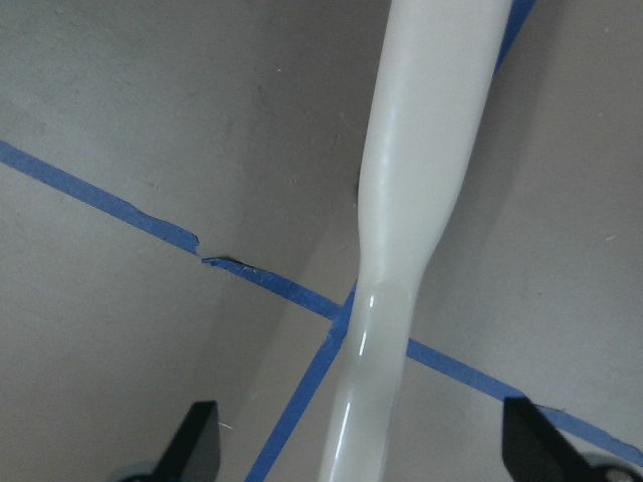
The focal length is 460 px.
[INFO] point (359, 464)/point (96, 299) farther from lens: Point (96, 299)
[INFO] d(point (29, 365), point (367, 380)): 19.8 centimeters
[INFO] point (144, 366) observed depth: 25.3 centimeters
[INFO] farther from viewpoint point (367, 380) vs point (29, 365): Point (29, 365)
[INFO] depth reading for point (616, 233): 22.2 centimeters
